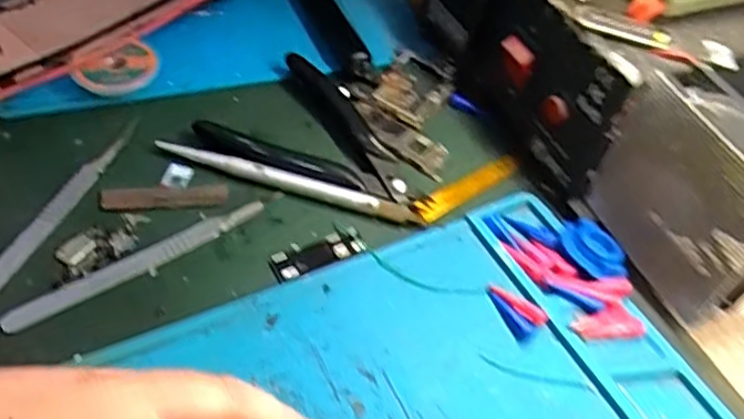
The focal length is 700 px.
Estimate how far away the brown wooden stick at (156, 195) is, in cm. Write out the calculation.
Edges: (99, 200), (229, 195)
Physical size parallel to the image plane ≈ 6.1 cm
Size in the image = √((229 - 99)² + (200 - 195)²) = 130 px
Distance from the camera = focal length · physical size / size in the image = 700 · 6.1 / 130 = 32.8 cm
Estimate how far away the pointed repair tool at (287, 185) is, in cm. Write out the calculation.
Edges: (154, 144), (419, 219)
Physical size parallel to the image plane ≈ 13.3 cm
Size in the image = √((419 - 154)² + (219 - 144)²) = 275 px
Distance from the camera = focal length · physical size / size in the image = 700 · 13.3 / 275 = 33.9 cm
